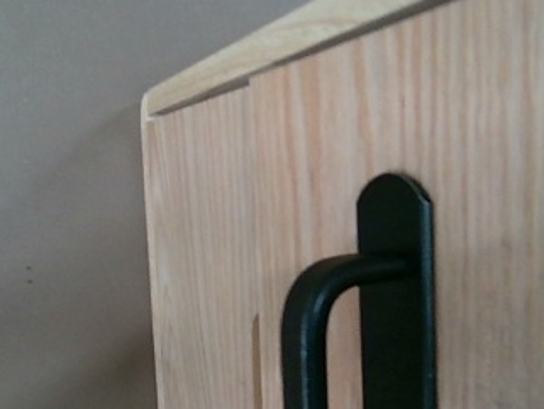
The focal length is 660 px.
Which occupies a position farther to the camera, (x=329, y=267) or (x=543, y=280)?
(x=329, y=267)

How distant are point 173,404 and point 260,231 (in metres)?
0.166

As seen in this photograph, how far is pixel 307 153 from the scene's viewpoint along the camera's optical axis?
21.4cm

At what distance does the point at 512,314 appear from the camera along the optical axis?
142 millimetres

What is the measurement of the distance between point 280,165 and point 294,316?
0.084 m

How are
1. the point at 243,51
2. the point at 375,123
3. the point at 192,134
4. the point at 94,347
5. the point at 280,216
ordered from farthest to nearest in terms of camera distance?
the point at 94,347 → the point at 192,134 → the point at 243,51 → the point at 280,216 → the point at 375,123

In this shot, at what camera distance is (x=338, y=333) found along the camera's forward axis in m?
0.191

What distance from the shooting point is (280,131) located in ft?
0.754

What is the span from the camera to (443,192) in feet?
0.526

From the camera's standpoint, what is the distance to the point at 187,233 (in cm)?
32.6

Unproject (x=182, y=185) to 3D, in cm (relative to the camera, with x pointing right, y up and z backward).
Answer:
(-4.5, 0.9, -33.0)

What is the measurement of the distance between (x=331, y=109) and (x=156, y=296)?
0.702 ft

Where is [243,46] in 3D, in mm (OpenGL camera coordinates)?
(-11, 58, -255)

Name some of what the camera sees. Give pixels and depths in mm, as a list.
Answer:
- shut top drawer (394, 380): 171 mm

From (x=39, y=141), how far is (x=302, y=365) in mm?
260

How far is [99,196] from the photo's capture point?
379 millimetres

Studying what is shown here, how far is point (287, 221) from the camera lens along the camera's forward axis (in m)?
0.227
